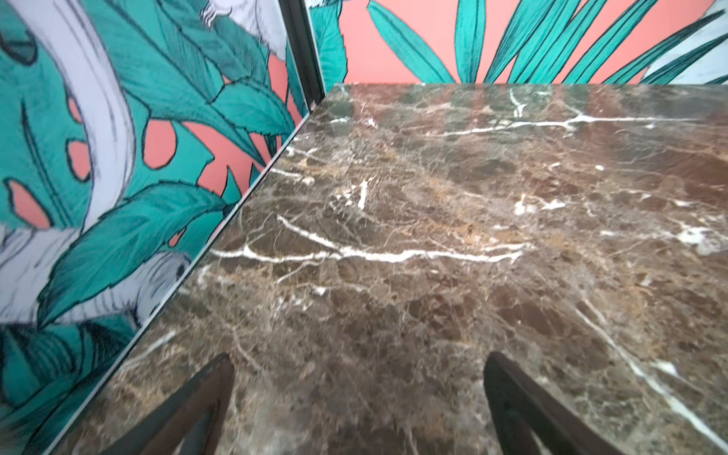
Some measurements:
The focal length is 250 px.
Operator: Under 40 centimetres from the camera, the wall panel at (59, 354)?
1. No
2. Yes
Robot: 2
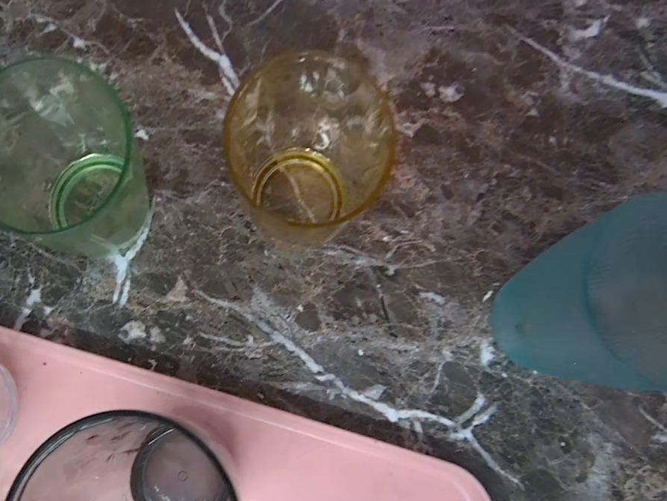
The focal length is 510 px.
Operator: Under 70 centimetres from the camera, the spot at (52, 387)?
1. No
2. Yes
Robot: 2
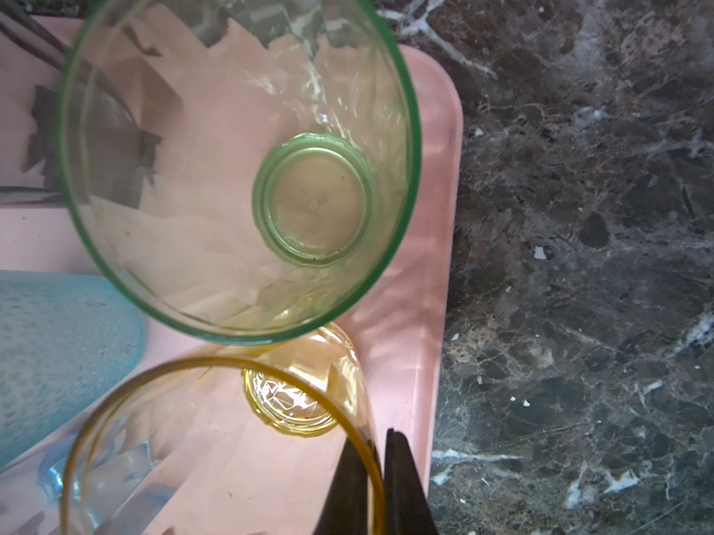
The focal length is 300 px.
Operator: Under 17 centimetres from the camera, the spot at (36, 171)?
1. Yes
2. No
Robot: 1
